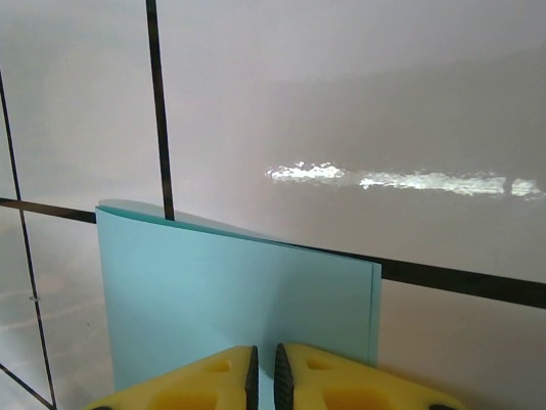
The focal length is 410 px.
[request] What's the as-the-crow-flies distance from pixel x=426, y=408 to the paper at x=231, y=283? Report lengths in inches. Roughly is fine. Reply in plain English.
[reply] Estimated: 2 inches.
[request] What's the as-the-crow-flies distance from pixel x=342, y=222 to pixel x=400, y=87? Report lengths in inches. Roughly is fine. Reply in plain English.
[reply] Estimated: 1 inch.
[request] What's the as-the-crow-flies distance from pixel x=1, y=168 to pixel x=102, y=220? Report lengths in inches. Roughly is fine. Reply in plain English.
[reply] Estimated: 3 inches.
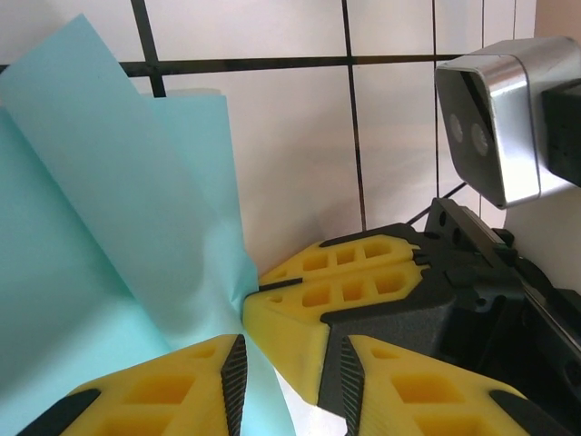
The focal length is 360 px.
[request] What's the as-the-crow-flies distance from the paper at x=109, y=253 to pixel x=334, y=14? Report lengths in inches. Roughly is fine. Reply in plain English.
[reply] Estimated: 5 inches.
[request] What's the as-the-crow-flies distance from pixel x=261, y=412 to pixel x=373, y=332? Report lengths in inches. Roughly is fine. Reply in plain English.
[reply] Estimated: 3 inches.
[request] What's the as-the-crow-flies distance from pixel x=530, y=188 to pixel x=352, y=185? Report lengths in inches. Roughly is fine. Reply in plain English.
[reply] Estimated: 4 inches.
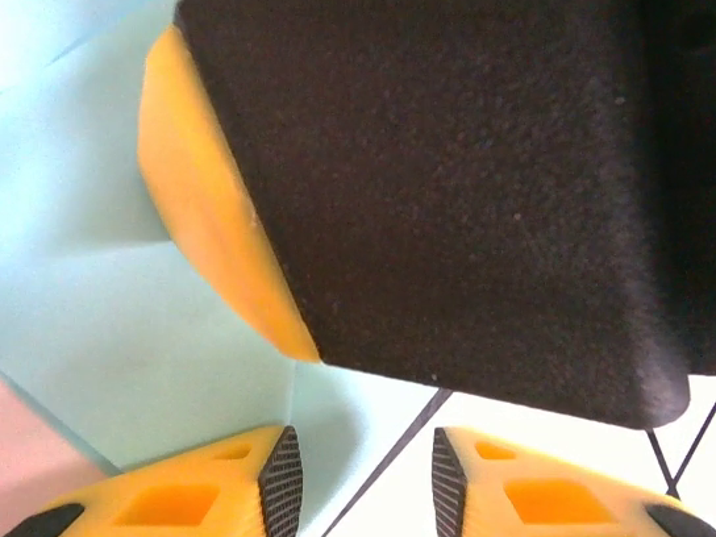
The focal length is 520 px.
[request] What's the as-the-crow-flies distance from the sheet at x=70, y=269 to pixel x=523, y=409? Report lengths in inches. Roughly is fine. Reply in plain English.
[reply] Estimated: 4 inches.
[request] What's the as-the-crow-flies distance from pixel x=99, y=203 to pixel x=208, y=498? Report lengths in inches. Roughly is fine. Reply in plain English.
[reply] Estimated: 2 inches.
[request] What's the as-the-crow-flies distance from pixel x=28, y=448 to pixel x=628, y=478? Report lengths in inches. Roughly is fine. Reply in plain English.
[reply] Estimated: 6 inches.
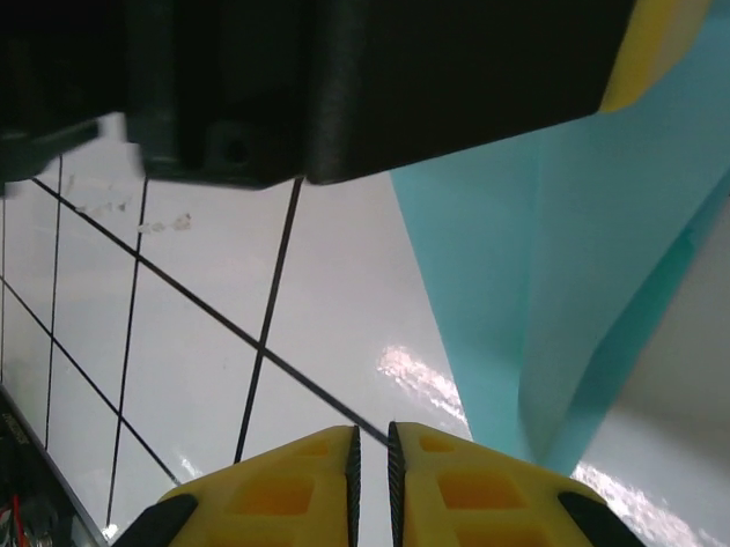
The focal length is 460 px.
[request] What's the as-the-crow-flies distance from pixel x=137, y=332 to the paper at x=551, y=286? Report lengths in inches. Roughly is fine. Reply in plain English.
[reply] Estimated: 8 inches.
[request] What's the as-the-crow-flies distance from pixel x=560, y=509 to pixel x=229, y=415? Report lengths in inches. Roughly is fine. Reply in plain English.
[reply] Estimated: 7 inches.
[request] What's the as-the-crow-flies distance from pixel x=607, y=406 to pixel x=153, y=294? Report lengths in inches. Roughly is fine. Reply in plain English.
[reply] Estimated: 8 inches.
